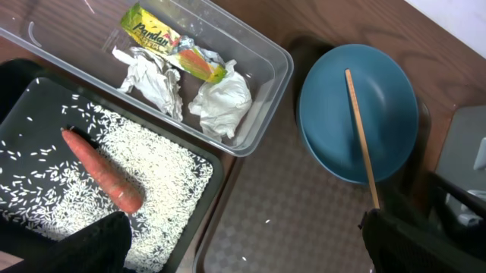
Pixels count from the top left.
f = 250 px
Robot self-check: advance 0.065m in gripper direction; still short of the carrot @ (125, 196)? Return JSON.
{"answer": true}

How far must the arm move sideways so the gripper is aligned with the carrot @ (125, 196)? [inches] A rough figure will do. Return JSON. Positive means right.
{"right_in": -6}

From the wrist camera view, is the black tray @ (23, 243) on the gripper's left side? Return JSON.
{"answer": true}

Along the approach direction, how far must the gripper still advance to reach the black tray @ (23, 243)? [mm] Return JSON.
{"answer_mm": 124}

